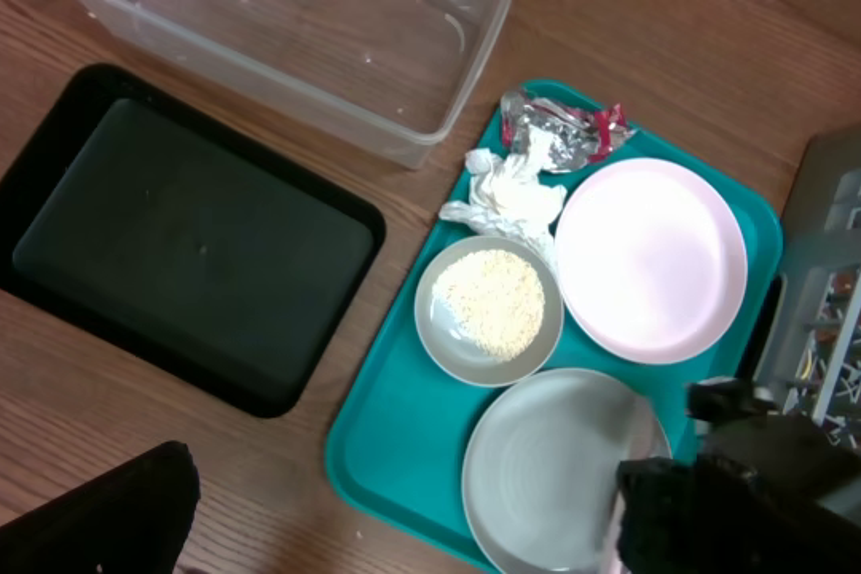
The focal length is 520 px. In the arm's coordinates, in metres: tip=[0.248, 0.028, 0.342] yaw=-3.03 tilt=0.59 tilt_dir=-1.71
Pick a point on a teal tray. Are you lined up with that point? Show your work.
Teal tray: pixel (412, 412)
Going straight down, the gripper lands at: (373, 375)
Error right in the image ≈ 0.033 m
Error up in the image ≈ -0.031 m
Image right, in the arm's axes = (cos(yaw), sin(yaw)) = (cos(-3.03), sin(-3.03)) = (-0.994, -0.111)
Image up, in the arm's axes = (-sin(yaw), cos(yaw)) = (0.111, -0.994)
Move = error right · image right + error up · image up = 0.033 · (-0.994, -0.111) + (-0.031) · (0.111, -0.994) = (-0.036, 0.027) m
Goal = tip + move = (0.248, 0.028) + (-0.036, 0.027) = (0.212, 0.055) m
Length of the move = √((-0.036)² + 0.027²) = 0.045 m
Lined up (within 0.02 m)? 0.045 ≥ 0.02, so no
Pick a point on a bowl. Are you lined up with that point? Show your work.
Bowl: pixel (464, 361)
Going straight down, the gripper lands at: (373, 375)
Error right in the image ≈ 0.075 m
Error up in the image ≈ 0.013 m
Image right, in the arm's axes = (cos(yaw), sin(yaw)) = (cos(-3.03), sin(-3.03)) = (-0.994, -0.111)
Image up, in the arm's axes = (-sin(yaw), cos(yaw)) = (0.111, -0.994)
Move = error right · image right + error up · image up = 0.075 · (-0.994, -0.111) + 0.013 · (0.111, -0.994) = (-0.073, -0.021) m
Goal = tip + move = (0.248, 0.028) + (-0.073, -0.021) = (0.175, 0.007) m
Length of the move = √((-0.073)² + (-0.021)²) = 0.076 m
Lined up (within 0.02 m)? 0.076 ≥ 0.02, so no
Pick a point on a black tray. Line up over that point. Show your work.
Black tray: pixel (152, 228)
Going straight down, the gripper lands at: (373, 375)
Error right in the image ≈ -0.185 m
Error up in the image ≈ 0.119 m
Image right, in the arm's axes = (cos(yaw), sin(yaw)) = (cos(-3.03), sin(-3.03)) = (-0.994, -0.111)
Image up, in the arm's axes = (-sin(yaw), cos(yaw)) = (0.111, -0.994)
Move = error right · image right + error up · image up = -0.185 · (-0.994, -0.111) + 0.119 · (0.111, -0.994) = (0.197, -0.098) m
Goal = tip + move = (0.248, 0.028) + (0.197, -0.098) = (0.445, -0.070) m
Length of the move = √(0.197² + (-0.098)²) = 0.220 m
Already lined up (within 0.02 m)? 0.220 ≥ 0.02, so no
